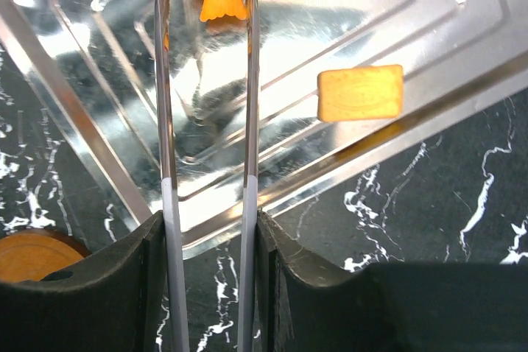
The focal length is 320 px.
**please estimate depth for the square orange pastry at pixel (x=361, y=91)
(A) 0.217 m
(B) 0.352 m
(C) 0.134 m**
A

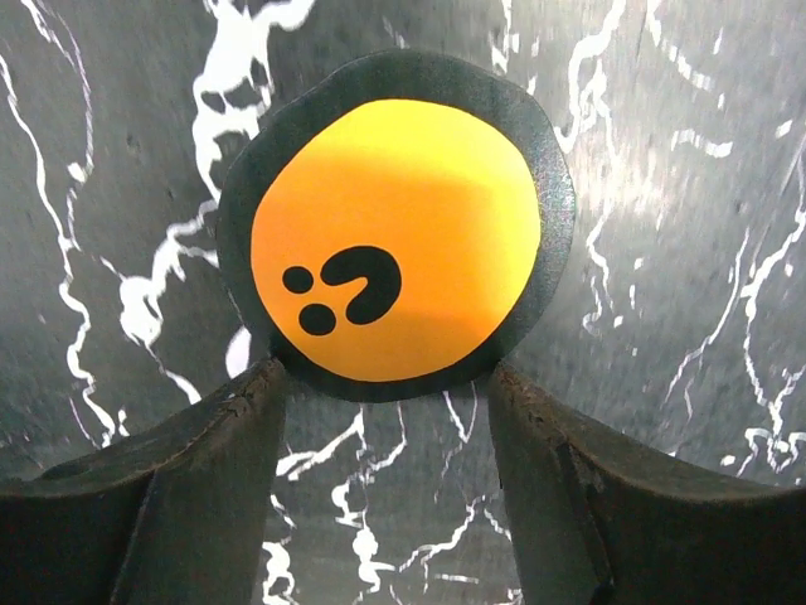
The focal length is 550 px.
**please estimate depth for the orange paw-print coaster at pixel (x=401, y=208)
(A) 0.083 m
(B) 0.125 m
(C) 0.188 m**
B

